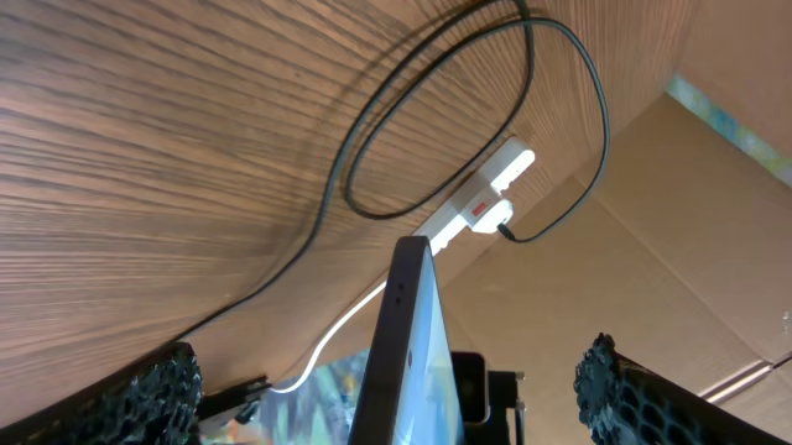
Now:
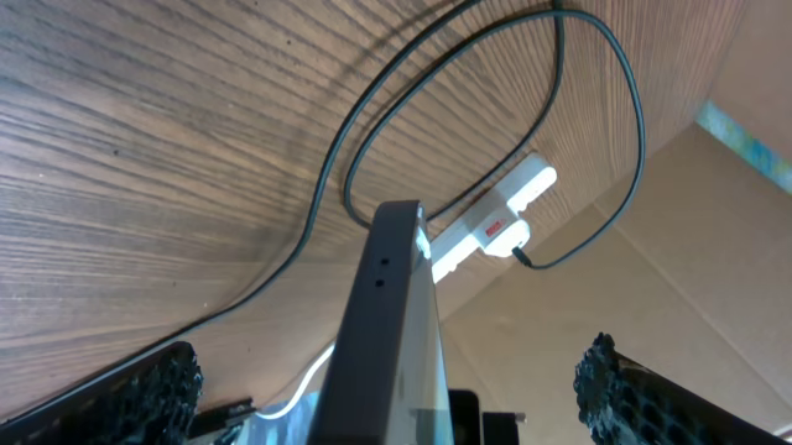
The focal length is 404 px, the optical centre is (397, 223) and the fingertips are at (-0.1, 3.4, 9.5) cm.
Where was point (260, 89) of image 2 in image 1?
[274, 114]
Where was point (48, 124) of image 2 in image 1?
[108, 161]
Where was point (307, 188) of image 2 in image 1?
[314, 188]
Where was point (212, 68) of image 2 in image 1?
[236, 102]
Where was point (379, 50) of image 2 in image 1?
[372, 70]
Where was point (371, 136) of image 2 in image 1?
[369, 141]
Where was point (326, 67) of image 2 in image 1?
[328, 89]
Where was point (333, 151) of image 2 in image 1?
[339, 158]
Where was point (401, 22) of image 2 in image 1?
[390, 46]
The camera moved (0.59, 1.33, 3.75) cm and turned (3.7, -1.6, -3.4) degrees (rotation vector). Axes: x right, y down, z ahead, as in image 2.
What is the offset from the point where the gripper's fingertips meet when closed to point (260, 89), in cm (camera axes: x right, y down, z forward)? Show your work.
Match in image 1: (274, 114)
Lens distortion: small
Corrected for the turn = (274, 114) rotated by (-3.7, 1.6, 3.4) degrees = (294, 136)
Parallax in y = 136 − 89 = 47 px
Pixels from centre = 136 − 223 = -87 px
Depth = (focal length × move down − pixels from centre × move ahead) ÷ parallax = (404 × 1.33 − (-87) × 3.75) ÷ 47 = (537.32 − (-326.25)) ÷ 47 = 863.57 ÷ 47 = 18.4 cm
Right of the camera = (x − centre x) × depth ÷ focal length = (260 − 397) × 18.4 ÷ 404 = -6.2 cm
Down from the camera = (y − centre y) × depth ÷ focal length = (89 − 223) × 18.4 ÷ 404 = -6.1 cm
From the fingertips = (right, down, depth) − fingertips = (-6.2, -6.1, 18.4) − (-0.1, 3.4, 9.5) = (-6.1, -9.5, 8.9) cm
If I closed now, would that point be between the fingertips? no
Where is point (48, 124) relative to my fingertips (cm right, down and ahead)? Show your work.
Match in image 1: (108, 161)
Lens distortion: small
Corrected for the turn = (108, 161) rotated by (-3.7, 1.6, 3.4) degrees = (130, 172)
Parallax in x = 130 − 48 = 82 px
Pixels from centre = 130 − 397 = -267 px
Depth = (focal length × move right − pixels from centre × move ahead) ÷ parallax = (404 × 0.59 − (-267) × 3.75) ÷ 82 = (238.36 − (-1001.25)) ÷ 82 = 1239.61 ÷ 82 = 15.1 cm
Right of the camera ≈ -13.2 cm
Down from the camera ≈ -3.8 cm
From the fingertips = (right, down, depth) − fingertips = (-13.2, -3.8, 15.1) − (-0.1, 3.4, 9.5) = (-13.1, -7.2, 5.6) cm
If I closed now, would that point be between the fingertips? no
